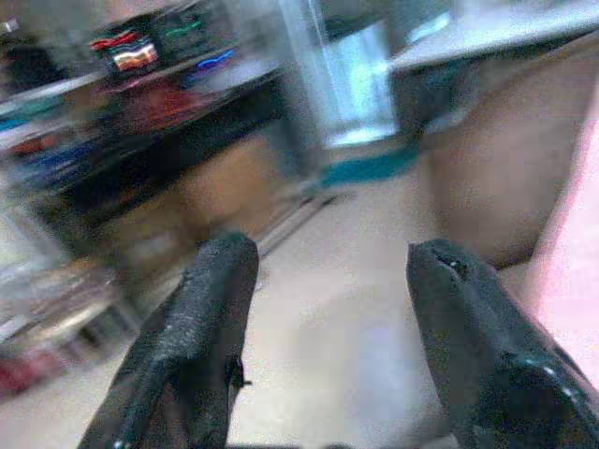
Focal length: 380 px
Need the closer of point (149, 331) and point (421, 280) to the camera.
point (149, 331)
Under 0.15m from the camera, point (148, 338)? True or false?
true
What is the distance between point (468, 313) and point (148, 338), measured point to point?
0.055m
Any idea how far point (421, 280) is from point (487, 311)?
0.026m
